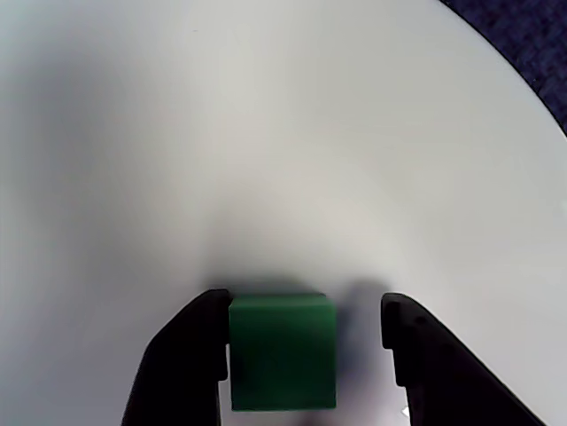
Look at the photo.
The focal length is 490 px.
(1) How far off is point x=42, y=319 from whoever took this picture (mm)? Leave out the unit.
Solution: 112
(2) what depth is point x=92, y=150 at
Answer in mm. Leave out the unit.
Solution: 117
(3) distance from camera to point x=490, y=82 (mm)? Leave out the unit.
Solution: 127
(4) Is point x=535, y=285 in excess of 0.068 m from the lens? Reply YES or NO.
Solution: YES
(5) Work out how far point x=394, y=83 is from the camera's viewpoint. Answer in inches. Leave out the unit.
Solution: 4.9
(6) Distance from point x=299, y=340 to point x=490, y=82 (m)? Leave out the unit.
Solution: 0.087
